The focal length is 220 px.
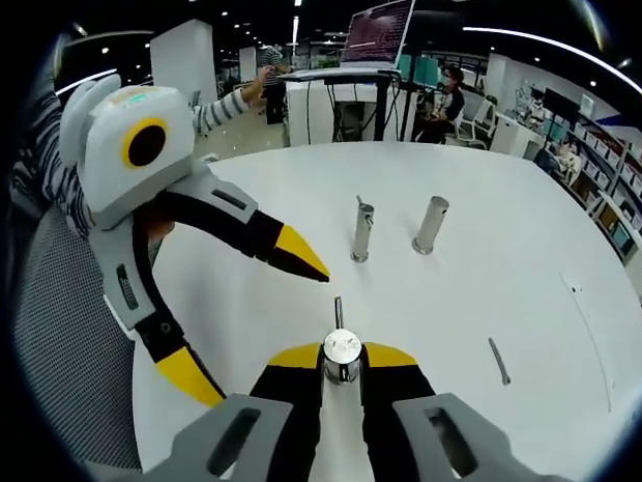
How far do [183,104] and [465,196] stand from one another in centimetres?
39.5

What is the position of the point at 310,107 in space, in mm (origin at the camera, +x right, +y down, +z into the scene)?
(-104, -1164, 1660)

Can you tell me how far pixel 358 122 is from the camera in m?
2.156

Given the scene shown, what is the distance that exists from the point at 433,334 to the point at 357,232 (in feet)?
0.380

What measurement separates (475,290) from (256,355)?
0.224 metres

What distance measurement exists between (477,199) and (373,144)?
0.258 metres

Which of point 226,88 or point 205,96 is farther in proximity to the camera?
point 226,88

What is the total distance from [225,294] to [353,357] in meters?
0.147

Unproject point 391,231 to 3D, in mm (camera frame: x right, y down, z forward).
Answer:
(85, -11, 253)

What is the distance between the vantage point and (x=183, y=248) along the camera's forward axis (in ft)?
0.800

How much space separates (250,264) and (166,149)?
6.13 inches

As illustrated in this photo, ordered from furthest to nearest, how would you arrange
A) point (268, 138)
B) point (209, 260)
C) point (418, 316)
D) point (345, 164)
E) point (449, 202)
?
point (268, 138) > point (345, 164) > point (449, 202) > point (209, 260) > point (418, 316)

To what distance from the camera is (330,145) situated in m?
0.449

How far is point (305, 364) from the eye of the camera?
85 millimetres

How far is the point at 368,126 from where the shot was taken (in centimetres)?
195.5

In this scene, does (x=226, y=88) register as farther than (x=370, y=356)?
Yes

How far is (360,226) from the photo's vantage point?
0.192 m

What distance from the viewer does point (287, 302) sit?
0.192 metres

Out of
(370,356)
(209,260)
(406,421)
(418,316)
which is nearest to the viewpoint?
(406,421)

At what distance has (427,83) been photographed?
114.2cm

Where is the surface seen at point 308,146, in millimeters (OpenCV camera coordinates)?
(-29, -205, 447)

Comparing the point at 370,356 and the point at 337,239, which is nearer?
the point at 370,356

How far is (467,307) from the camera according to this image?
17.6cm
